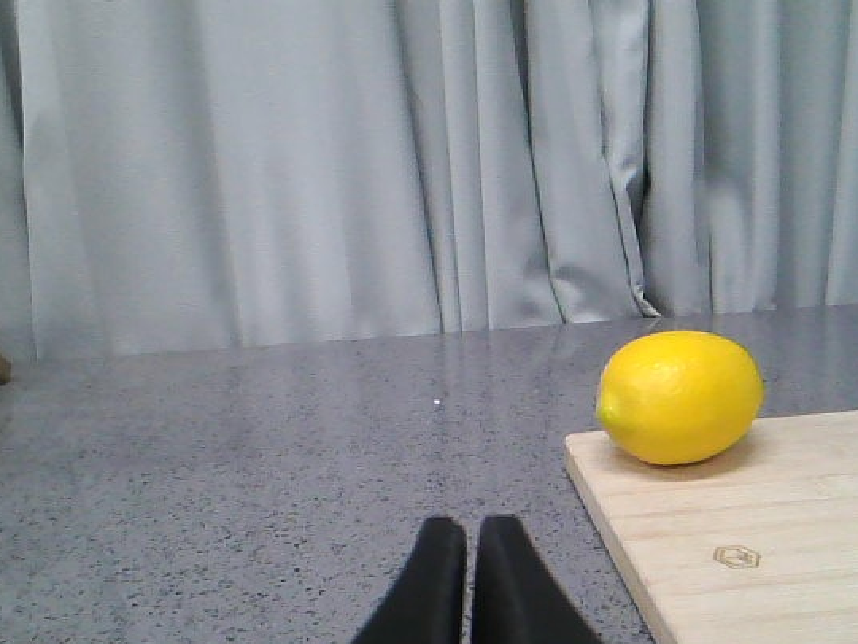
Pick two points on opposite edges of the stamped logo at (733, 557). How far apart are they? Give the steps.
Actual size ≈ 1.7 cm
Edges: (714, 557), (760, 557)
Size in the image = 760 - 714 = 46 px
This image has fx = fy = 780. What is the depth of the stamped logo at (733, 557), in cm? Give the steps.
Distance from the camera = focal length · actual size / size in the image = 780 · 1.7 / 46 = 28.8 cm
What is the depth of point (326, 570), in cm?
34.5
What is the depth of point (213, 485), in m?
0.437
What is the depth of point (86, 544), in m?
0.381
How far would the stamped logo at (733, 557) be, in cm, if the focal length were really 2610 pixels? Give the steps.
Distance from the camera = focal length · actual size / size in the image = 2610 · 1.7 / 46 = 96.5 cm
